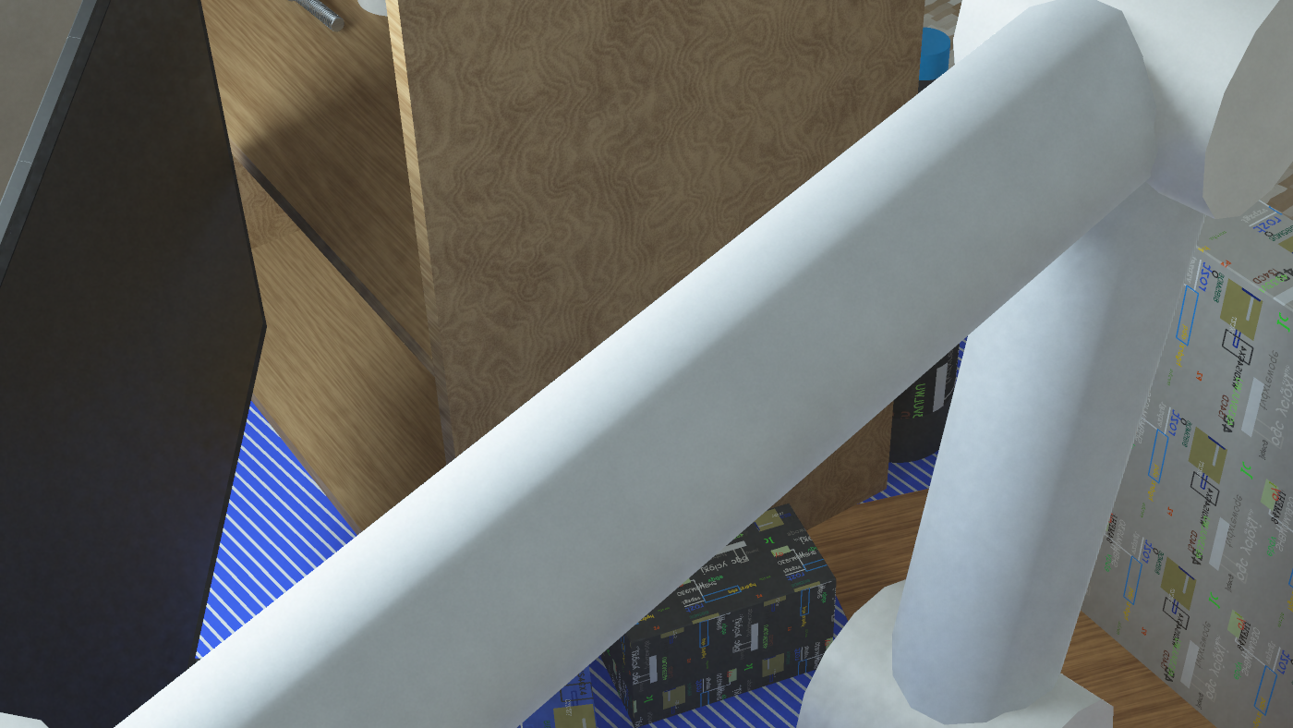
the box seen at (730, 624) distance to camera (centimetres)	110.2
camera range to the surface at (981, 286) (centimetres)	69.3
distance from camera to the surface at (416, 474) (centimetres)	127.5
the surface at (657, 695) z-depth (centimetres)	111.7
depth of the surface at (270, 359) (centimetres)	136.4
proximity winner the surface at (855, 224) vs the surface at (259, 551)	surface at (855, 224)
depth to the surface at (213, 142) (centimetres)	106.9
